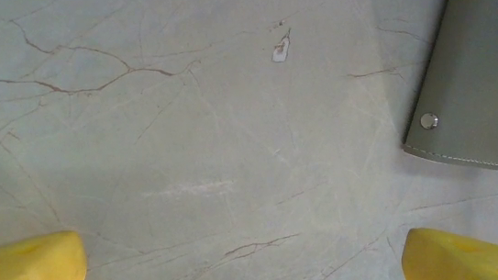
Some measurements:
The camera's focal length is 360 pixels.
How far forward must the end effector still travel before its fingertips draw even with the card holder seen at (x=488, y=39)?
7cm.
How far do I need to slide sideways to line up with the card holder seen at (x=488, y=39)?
Right by 10cm.
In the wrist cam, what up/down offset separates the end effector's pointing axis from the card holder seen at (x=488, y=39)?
Up by 4cm.
